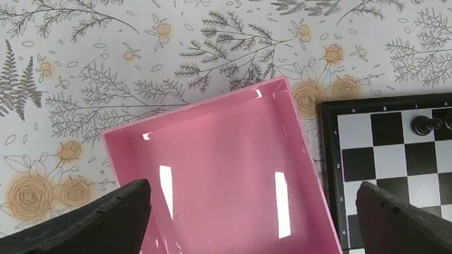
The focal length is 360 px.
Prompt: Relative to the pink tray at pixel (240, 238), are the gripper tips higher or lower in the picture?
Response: Higher

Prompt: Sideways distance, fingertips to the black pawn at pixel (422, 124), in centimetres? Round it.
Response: Right by 16 centimetres

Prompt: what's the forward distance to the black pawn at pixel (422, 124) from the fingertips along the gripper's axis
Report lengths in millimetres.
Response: 153 millimetres

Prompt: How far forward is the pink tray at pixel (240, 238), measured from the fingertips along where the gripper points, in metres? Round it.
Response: 0.07 metres

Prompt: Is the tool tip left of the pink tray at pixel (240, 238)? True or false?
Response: False

